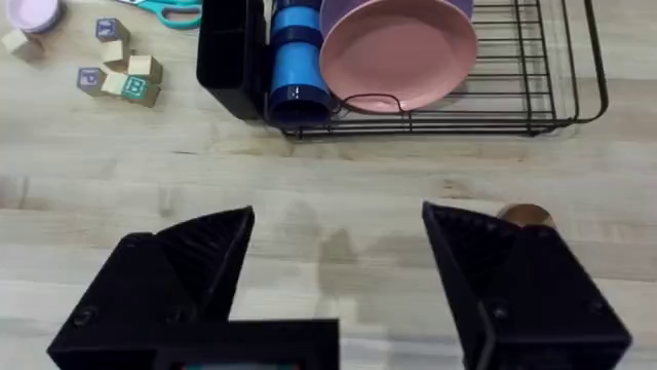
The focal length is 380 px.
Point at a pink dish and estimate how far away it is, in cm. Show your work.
Position in the image: (400, 45)
Endpoints: (320, 56), (475, 56)
Size in the image = 475 - 320 = 155 px
Real size ~ 17.4 cm
Depth = focal length * real size / size in the image = 380 * 17.4 / 155 = 42.7 cm
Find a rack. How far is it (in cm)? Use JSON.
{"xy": [516, 98], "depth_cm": 52.4}
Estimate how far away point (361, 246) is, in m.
0.483
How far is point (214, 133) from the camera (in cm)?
52.5
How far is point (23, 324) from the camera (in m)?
0.474
